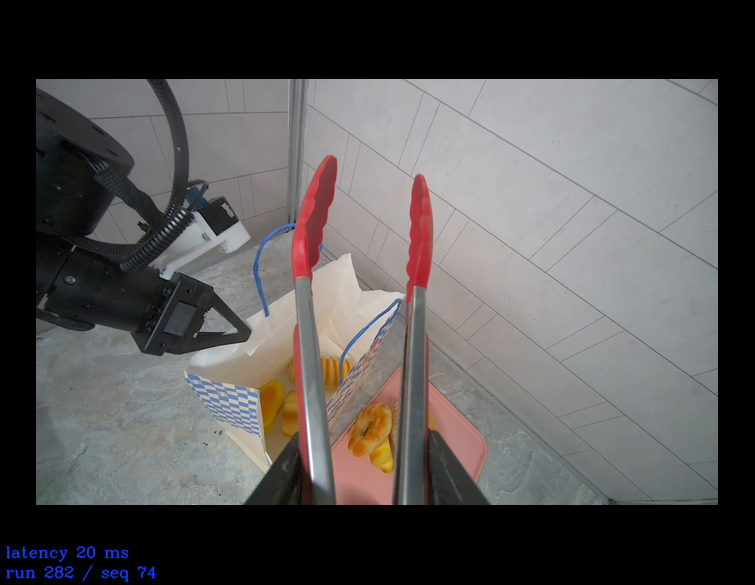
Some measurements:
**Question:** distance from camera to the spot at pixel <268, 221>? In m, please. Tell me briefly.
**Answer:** It's roughly 0.779 m from the lens.

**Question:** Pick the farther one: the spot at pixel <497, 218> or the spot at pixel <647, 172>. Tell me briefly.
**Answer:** Probably the spot at pixel <497, 218>.

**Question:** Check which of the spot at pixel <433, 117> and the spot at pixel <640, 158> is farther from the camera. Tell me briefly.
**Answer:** The spot at pixel <433, 117> lies farther out.

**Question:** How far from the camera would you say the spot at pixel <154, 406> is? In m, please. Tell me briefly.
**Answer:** That's 0.443 m.

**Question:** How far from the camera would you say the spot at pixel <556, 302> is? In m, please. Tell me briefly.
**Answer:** Roughly 0.475 m from the viewpoint.

